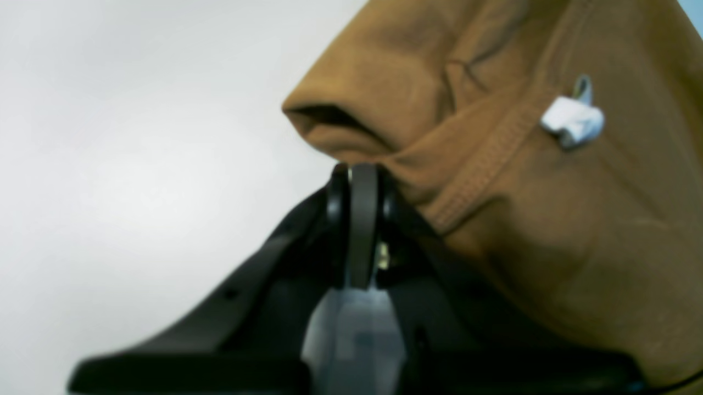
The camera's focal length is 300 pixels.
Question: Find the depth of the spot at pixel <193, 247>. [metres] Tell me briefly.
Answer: 0.128 m, roughly.

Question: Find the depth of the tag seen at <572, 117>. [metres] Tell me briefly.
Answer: 0.127 m, roughly.

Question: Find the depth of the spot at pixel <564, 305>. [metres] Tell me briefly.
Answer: 0.125 m, roughly.

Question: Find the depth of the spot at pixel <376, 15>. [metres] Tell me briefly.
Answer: 0.125 m, roughly.

